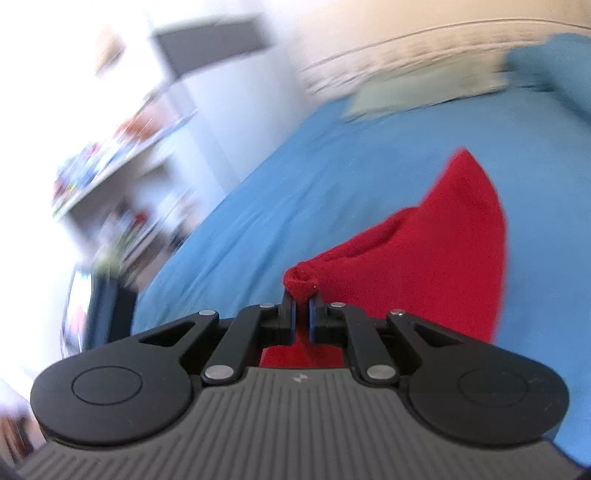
**What is the direct line distance between the point at column 347, row 111 and the point at column 269, row 99? I need it in cm. Return JSON.**
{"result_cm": 64}

**What is the direct line distance between the point at column 315, row 156 and the point at column 264, row 57? I need it in cm. Return JSON.**
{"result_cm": 101}

**What is the direct line distance between the point at column 303, row 59 and the point at column 241, row 156? I need it in cm. Return JSON.**
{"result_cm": 64}

**which one is more distant the point at column 315, row 156 or the point at column 269, row 99
Return JSON.**
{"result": "point at column 269, row 99"}

